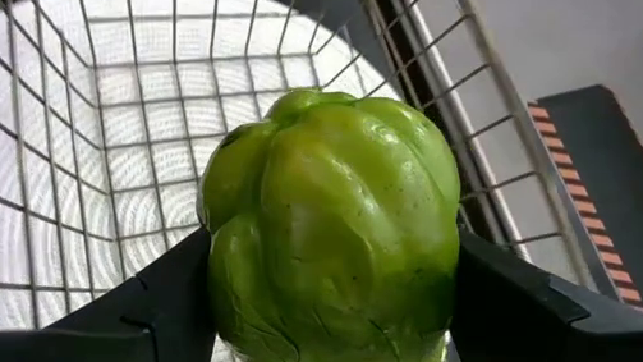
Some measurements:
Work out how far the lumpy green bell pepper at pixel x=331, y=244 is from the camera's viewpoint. about 0.08 meters
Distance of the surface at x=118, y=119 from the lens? about 0.25 meters
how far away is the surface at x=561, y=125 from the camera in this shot about 1.58 meters
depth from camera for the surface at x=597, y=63 about 1.77 meters
